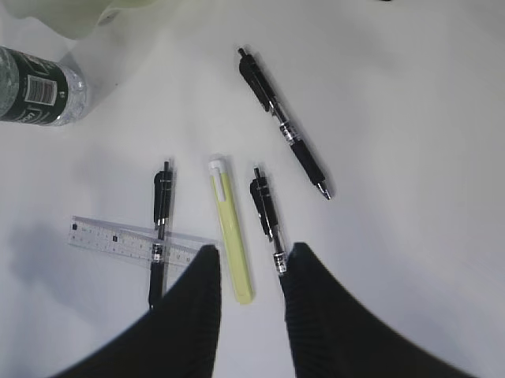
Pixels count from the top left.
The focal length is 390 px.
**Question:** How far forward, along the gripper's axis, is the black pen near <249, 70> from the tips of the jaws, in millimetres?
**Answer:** 232 mm

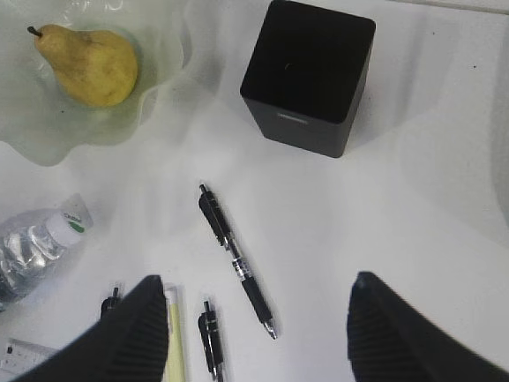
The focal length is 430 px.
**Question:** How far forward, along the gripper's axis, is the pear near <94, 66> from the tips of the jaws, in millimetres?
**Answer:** 289 mm

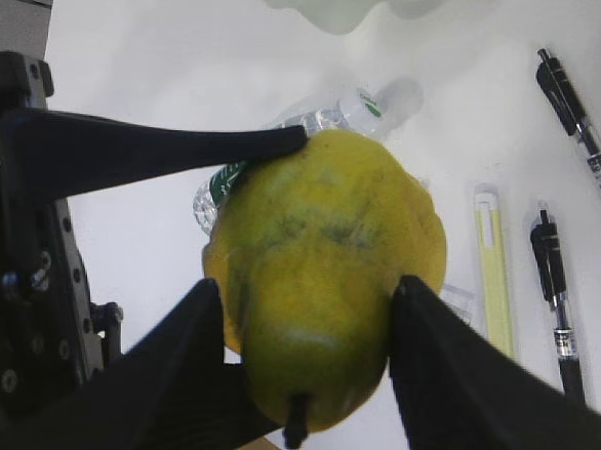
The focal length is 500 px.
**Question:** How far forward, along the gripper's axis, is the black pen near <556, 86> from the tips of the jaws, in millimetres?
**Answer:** 211 mm

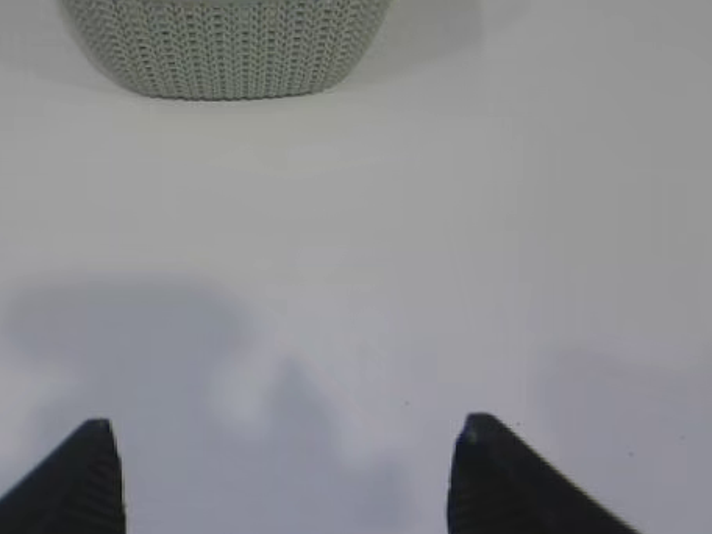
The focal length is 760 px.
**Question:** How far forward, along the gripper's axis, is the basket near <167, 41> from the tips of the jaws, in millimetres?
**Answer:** 223 mm

